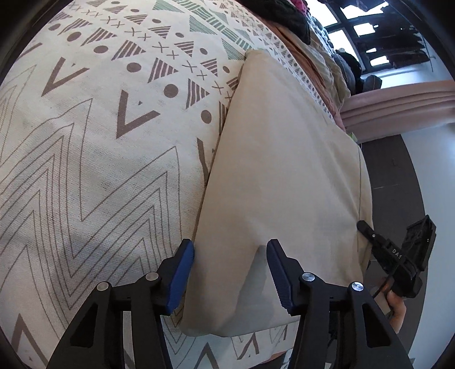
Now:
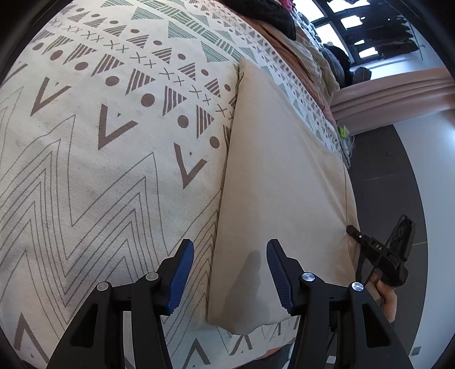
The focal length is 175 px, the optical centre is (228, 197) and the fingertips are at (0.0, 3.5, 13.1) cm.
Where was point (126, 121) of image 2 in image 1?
[148, 110]
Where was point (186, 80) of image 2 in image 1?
[208, 75]
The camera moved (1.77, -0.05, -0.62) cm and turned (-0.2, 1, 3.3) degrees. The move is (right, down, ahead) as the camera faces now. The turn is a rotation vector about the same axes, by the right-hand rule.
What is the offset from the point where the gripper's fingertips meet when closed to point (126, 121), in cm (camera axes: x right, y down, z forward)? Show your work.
Match in image 1: (148, 110)
Lens distortion: too large to triangulate
Depth by eye ≈ 12.4 cm
Right of the camera ≈ -8.9 cm
Down from the camera ≈ -6.7 cm
Offset = (right, down, depth) - fingertips = (-8.9, -6.7, 12.4) - (0.0, 3.5, 13.1) = (-8.9, -10.2, -0.7) cm
Would the fingertips close on that exact spot? no
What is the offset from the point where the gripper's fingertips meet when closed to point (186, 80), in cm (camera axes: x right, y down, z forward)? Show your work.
Match in image 1: (208, 75)
Lens distortion: too large to triangulate
Depth by eye ≈ 18.2 cm
Right of the camera ≈ -5.4 cm
Down from the camera ≈ -14.9 cm
Offset = (right, down, depth) - fingertips = (-5.4, -14.9, 18.2) - (0.0, 3.5, 13.1) = (-5.4, -18.4, 5.1) cm
Would the fingertips close on that exact spot? no
